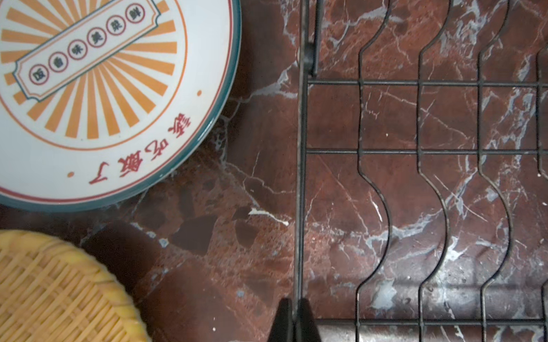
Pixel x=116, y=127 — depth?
16.1 cm
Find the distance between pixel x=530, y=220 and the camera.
14.1 cm
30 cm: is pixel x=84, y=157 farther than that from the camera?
no
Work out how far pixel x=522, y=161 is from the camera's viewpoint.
14.4 cm
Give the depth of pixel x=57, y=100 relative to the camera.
16.6 cm
